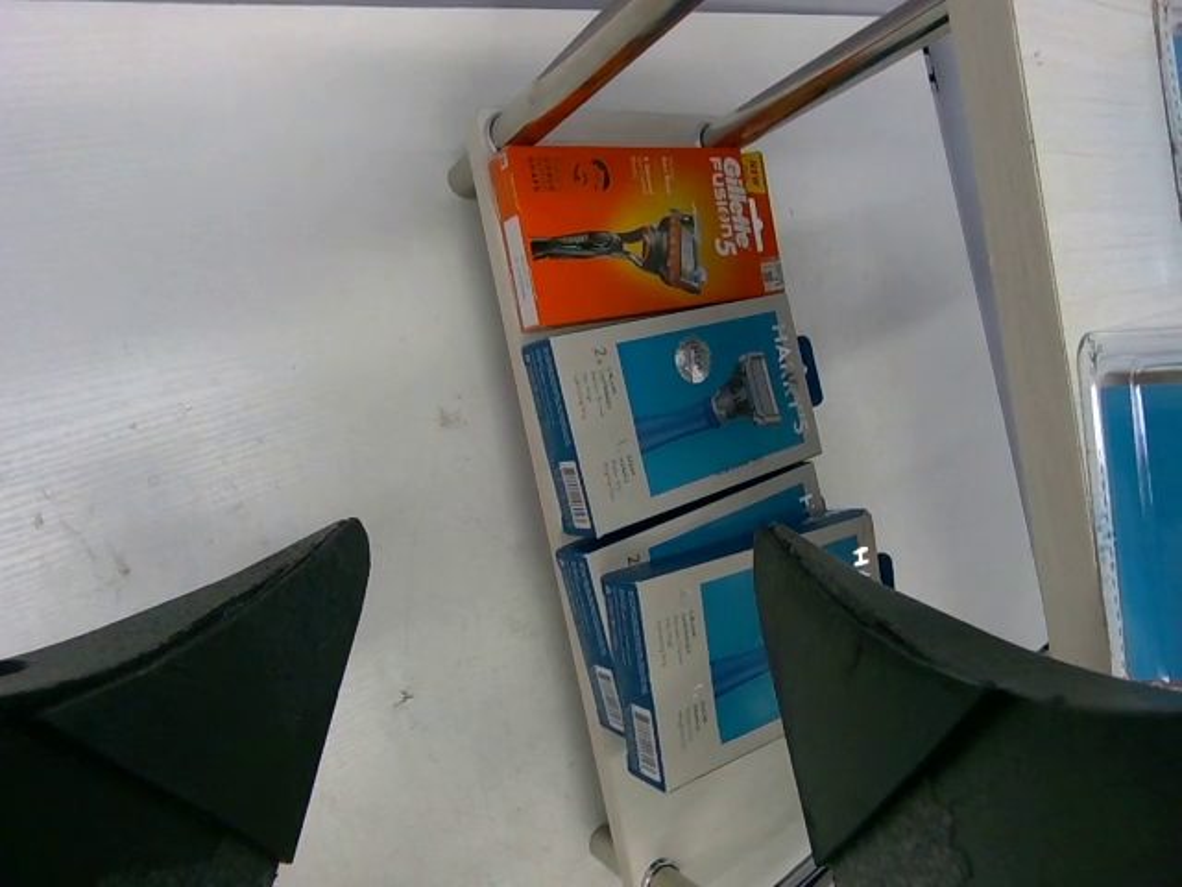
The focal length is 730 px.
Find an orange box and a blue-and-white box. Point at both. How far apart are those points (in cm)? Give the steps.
Orange box: pixel (617, 231), depth ≈ 42.5 cm
Blue-and-white box: pixel (667, 411), depth ≈ 42.6 cm
Gap across the image ≈ 10.9 cm
Depth gap = 42.6 - 42.5 = 0.1 cm
Distance = √(gap across the image² + depth gap²) = √(10.9² + 0.1²) = 10.9 cm
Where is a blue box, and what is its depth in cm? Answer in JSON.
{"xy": [785, 498], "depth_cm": 47.4}
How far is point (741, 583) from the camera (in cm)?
40.6
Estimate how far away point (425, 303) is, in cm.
45.6
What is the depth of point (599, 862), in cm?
50.4
